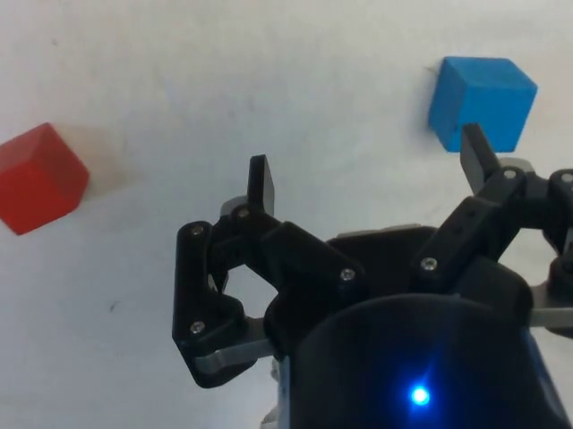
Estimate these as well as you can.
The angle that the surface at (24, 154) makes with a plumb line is 0°.
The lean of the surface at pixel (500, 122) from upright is 89°.
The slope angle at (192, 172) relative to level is 0°.
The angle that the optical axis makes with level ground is 52°.
